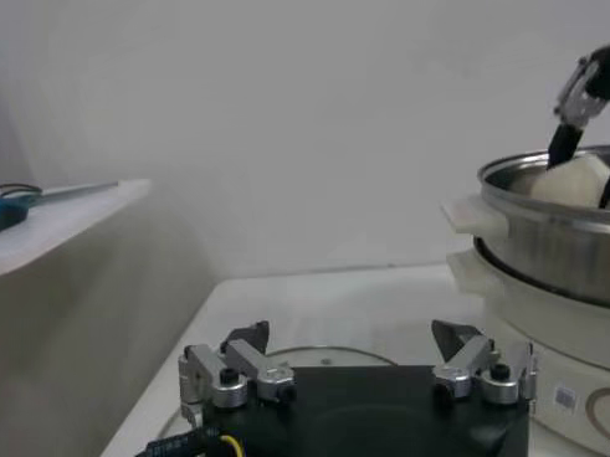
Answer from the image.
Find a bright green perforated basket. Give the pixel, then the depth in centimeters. No bright green perforated basket visible.
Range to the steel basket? About 26.6 cm.
